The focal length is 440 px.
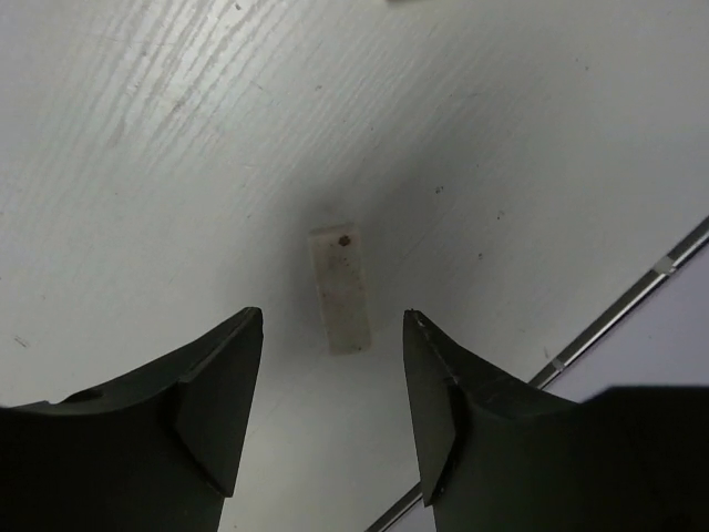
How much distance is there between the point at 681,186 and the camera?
177 mm

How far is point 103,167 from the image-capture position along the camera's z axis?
0.159 m

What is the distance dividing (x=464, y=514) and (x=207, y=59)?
15.1cm

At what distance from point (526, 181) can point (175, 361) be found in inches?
5.68

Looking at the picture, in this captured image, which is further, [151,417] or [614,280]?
[614,280]

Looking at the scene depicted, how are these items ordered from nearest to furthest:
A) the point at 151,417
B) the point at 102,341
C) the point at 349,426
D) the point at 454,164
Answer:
the point at 151,417 < the point at 454,164 < the point at 102,341 < the point at 349,426

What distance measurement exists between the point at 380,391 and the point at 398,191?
0.098 meters

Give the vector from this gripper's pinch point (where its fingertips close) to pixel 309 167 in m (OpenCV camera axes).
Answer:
(-0.008, -0.055, 0.015)

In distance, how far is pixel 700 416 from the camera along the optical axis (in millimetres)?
33

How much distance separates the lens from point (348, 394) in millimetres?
209

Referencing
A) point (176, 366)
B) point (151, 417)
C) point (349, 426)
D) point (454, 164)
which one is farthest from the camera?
point (349, 426)

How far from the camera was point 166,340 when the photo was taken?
19.0 centimetres

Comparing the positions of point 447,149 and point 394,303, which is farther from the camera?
point 394,303

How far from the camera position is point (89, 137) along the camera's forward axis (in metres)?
0.155

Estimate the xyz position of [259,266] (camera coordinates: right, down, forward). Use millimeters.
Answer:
(-35, -2, 179)

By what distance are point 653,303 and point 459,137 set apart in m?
0.123

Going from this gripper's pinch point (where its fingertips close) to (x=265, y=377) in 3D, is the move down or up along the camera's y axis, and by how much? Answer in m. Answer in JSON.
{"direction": "down", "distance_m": 0.033}

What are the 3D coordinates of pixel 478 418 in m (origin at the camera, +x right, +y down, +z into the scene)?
(0.019, 0.021, 0.061)

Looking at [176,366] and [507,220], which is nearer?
[176,366]

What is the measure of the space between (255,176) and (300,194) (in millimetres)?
18

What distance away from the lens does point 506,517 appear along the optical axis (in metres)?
0.059

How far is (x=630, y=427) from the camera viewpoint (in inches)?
1.32

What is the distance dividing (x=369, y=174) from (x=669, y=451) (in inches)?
5.71

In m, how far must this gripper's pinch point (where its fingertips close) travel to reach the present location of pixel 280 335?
0.051

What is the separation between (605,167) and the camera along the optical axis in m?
0.172

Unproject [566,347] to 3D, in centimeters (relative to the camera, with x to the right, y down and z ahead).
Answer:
(10.5, 3.7, 20.6)

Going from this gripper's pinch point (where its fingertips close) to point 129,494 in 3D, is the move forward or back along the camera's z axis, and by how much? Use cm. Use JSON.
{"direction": "back", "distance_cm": 8.4}
